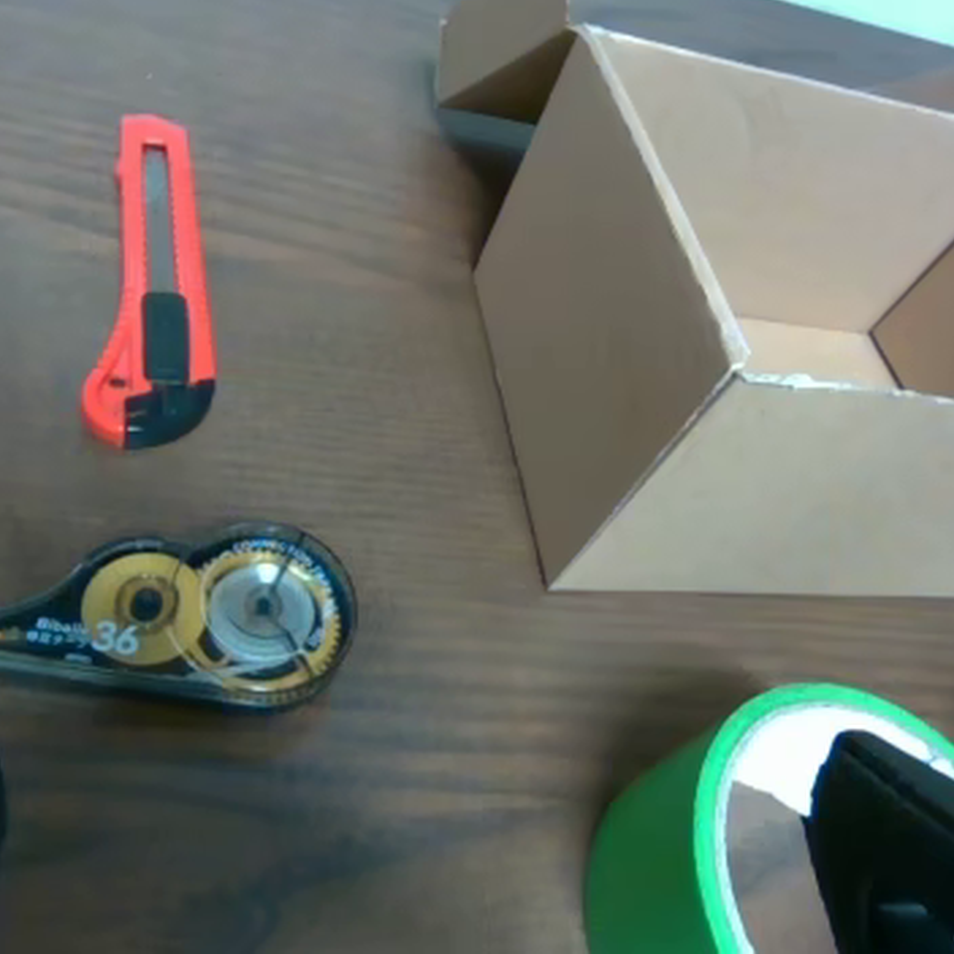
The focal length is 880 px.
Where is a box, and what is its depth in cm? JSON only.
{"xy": [771, 388], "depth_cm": 19.2}
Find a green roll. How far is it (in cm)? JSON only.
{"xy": [662, 909], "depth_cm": 17.8}
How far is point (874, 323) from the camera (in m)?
0.38
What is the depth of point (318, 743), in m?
0.23
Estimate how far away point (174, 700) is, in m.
0.23
